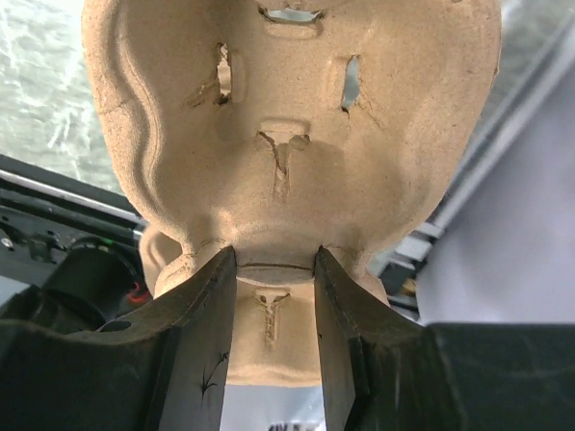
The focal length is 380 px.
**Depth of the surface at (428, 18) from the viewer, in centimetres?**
Approximately 9.3 cm

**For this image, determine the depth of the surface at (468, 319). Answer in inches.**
Approximately 11.5 in

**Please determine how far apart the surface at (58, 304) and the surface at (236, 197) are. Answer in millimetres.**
Approximately 200 mm

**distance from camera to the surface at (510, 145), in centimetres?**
Approximately 26.5 cm

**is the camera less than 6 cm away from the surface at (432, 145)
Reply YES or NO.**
NO

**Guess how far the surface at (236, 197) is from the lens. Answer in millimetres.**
Approximately 142 mm

